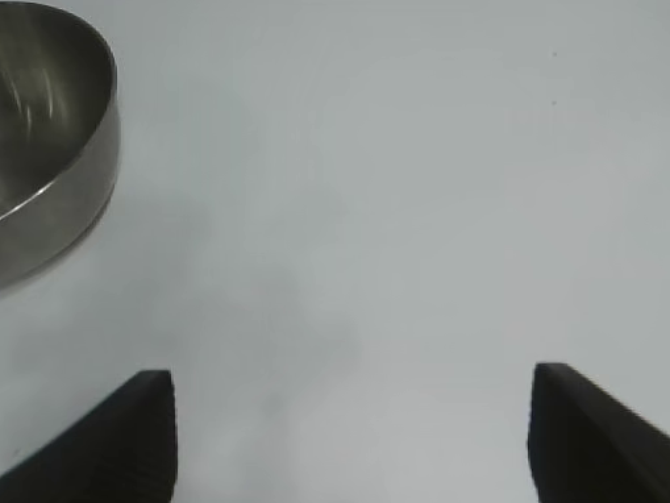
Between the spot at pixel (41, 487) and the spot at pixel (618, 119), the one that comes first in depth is the spot at pixel (41, 487).
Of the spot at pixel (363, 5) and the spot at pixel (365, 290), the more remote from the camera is the spot at pixel (363, 5).
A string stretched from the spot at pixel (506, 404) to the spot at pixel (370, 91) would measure 23.4 centimetres.
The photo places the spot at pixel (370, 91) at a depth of 45.5 centimetres.
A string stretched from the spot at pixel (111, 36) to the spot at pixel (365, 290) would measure 29.7 centimetres.
